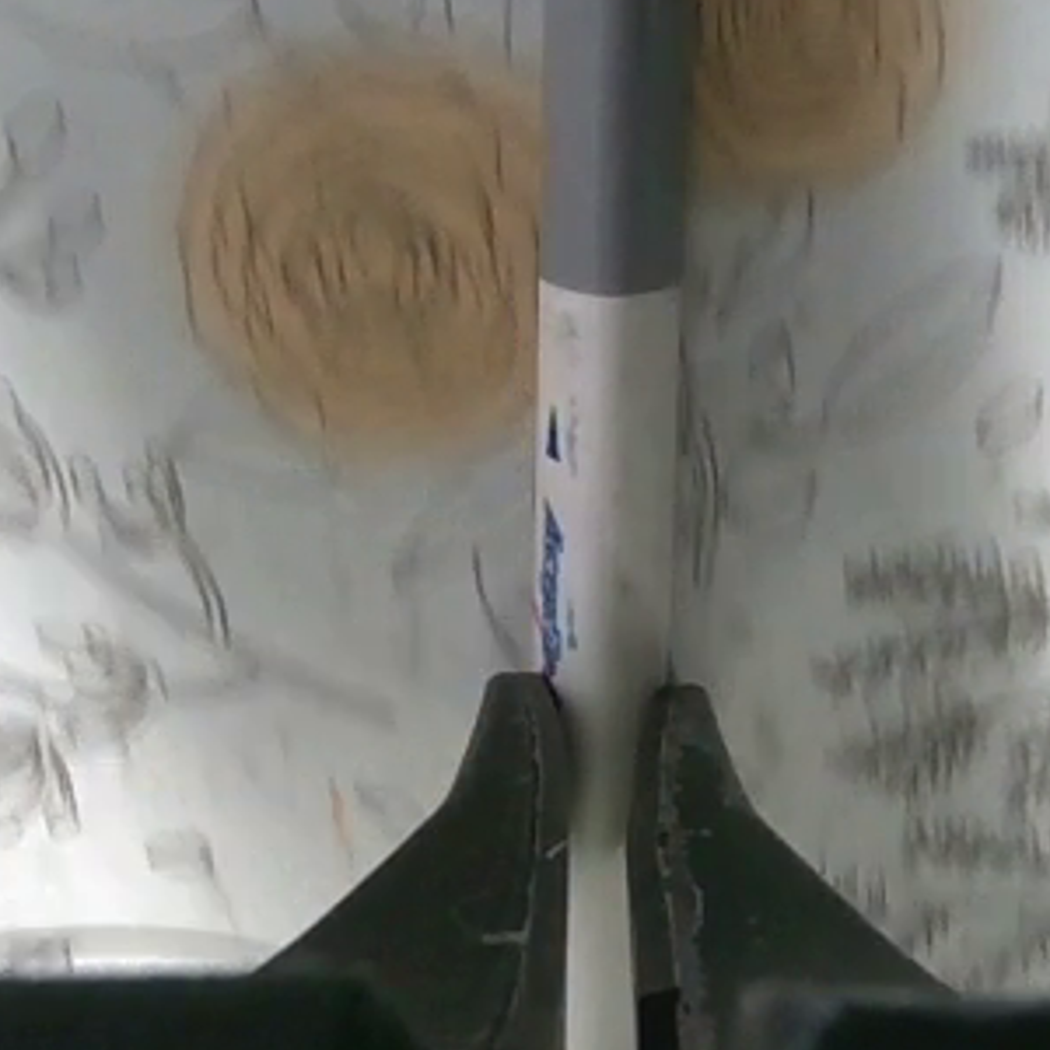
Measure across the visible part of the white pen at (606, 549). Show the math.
Physical size ≈ 1.2 cm
Opposite edges: (538, 548), (674, 550)
Size in pixels = √((674 − 538)² + (550 − 548)²) = 136 px
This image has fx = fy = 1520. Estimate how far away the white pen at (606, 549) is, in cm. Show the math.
Distance from the camera = focal length × physical size ÷ size in pixels = 1520 × 1.2 ÷ 136 = 13.4 cm
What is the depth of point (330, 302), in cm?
14.1
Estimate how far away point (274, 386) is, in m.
0.14
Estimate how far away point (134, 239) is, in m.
0.14
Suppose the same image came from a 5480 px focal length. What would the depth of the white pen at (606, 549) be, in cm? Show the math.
Distance from the camera = focal length × physical size ÷ size in pixels = 5480 × 1.2 ÷ 136 = 48.4 cm
